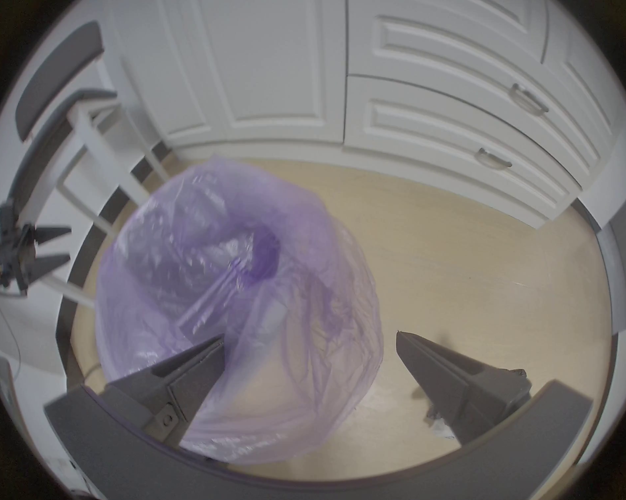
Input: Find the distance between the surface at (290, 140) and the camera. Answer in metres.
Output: about 0.464 metres
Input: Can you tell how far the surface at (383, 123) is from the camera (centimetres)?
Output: about 33.2 centimetres
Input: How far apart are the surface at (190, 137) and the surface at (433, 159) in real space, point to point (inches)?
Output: about 32.7 inches
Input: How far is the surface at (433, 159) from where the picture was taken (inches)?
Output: about 14.1 inches
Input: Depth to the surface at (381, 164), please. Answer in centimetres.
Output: about 44.6 centimetres
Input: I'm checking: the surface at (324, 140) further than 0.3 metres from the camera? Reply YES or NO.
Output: YES
